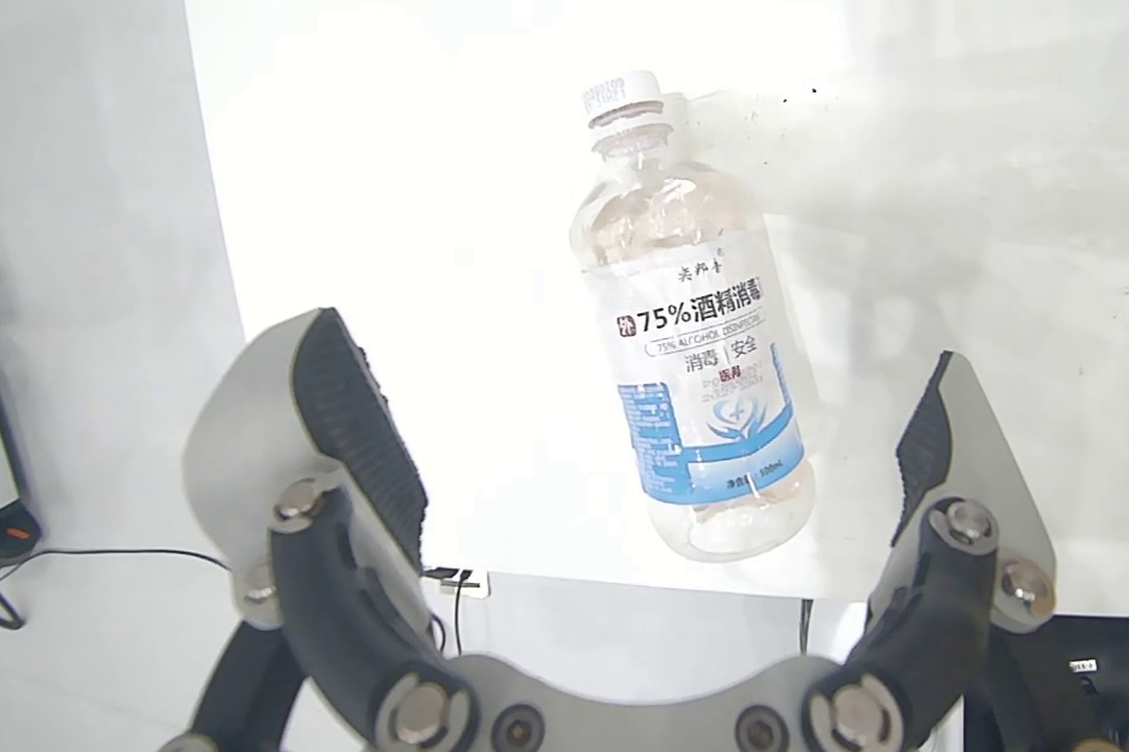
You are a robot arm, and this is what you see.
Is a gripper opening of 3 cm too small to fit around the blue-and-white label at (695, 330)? yep
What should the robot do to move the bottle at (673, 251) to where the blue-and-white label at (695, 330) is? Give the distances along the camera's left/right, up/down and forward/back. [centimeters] right 0.7, down 2.5, forward 0.4
